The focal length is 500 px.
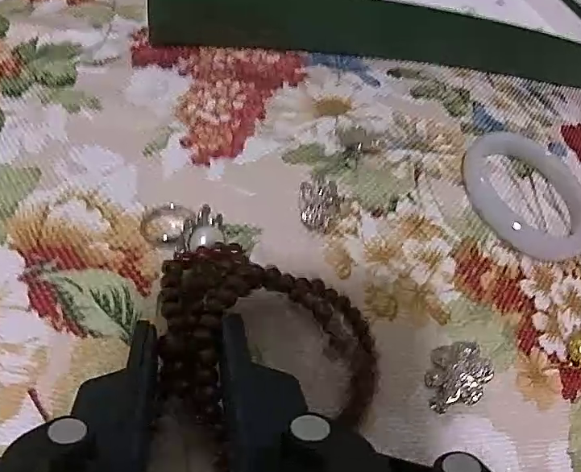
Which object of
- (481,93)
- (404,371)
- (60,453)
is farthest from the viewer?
(481,93)

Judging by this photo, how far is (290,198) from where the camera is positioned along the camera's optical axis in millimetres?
175

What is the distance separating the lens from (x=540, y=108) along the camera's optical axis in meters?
0.260

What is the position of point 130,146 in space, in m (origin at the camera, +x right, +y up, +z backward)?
(-0.059, 0.034, -0.175)

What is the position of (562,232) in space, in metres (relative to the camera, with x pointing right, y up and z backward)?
(0.124, 0.000, -0.199)

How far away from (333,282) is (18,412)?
0.102 m

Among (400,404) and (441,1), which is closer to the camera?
(400,404)

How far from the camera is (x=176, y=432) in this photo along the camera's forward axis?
0.119m

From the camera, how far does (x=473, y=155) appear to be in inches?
8.26

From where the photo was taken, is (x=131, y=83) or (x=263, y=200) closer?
(x=263, y=200)

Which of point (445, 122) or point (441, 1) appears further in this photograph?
point (441, 1)

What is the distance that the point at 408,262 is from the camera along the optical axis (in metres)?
0.170

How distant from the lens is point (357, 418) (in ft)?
0.432

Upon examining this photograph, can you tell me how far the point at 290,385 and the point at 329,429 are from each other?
0.66 inches

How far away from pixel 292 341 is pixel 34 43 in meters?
0.185

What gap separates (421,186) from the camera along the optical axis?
19.5cm

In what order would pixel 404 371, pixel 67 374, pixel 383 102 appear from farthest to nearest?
1. pixel 383 102
2. pixel 404 371
3. pixel 67 374

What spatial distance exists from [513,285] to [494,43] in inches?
5.86

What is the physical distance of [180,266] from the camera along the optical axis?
13.2 centimetres

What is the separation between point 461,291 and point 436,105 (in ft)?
0.342

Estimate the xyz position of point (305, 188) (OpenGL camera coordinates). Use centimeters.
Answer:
(0.6, 1.7, -18.0)

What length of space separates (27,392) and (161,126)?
11.2 cm

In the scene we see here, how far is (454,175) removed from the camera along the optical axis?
20.3cm
